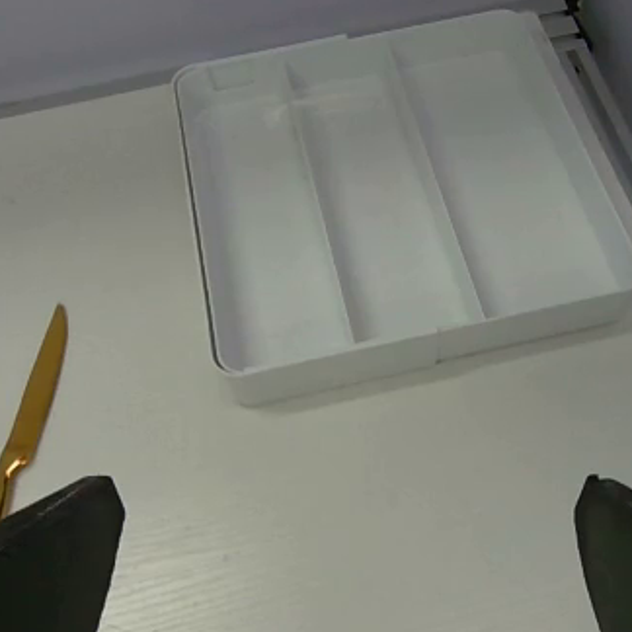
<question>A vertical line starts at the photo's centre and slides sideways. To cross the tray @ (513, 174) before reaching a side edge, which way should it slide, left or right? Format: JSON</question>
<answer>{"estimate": "right"}</answer>
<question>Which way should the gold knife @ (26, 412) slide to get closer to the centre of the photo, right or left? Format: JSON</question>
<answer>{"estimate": "right"}</answer>
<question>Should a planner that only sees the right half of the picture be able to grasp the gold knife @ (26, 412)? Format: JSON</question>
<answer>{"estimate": "no"}</answer>
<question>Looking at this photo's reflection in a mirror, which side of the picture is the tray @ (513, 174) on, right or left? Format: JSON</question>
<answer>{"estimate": "left"}</answer>
